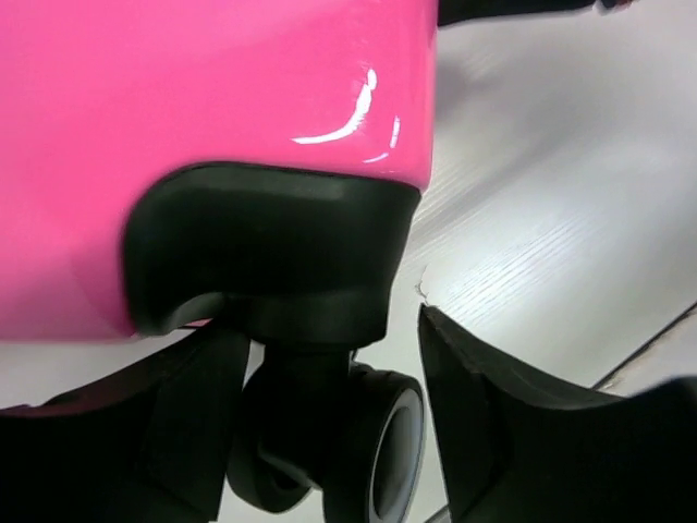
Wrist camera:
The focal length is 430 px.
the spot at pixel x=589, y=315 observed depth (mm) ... 353
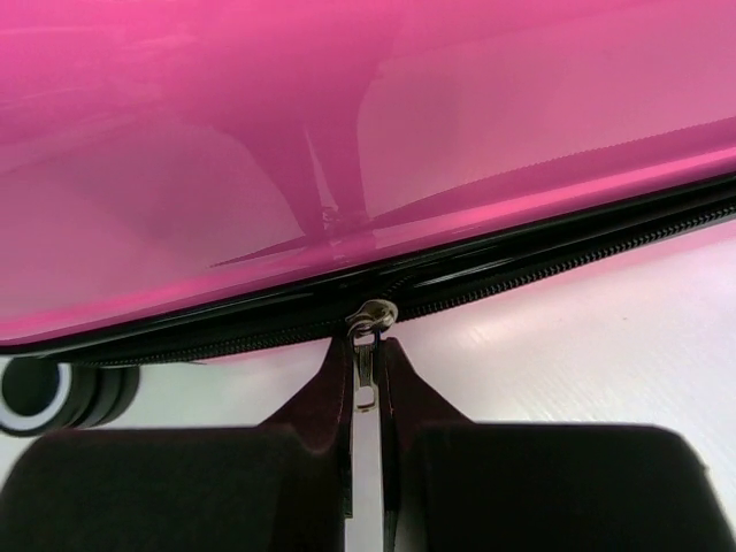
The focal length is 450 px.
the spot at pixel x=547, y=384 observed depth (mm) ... 226
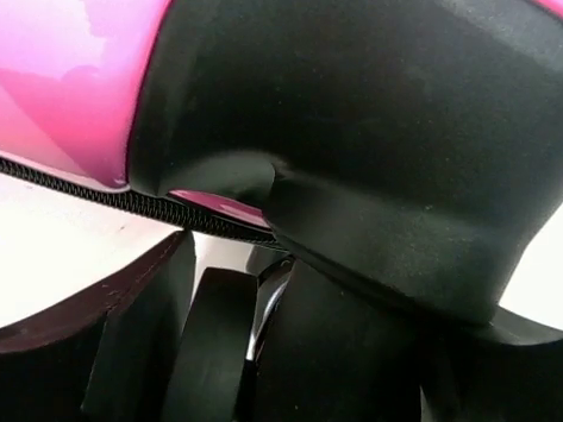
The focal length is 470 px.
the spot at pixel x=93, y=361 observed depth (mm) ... 84
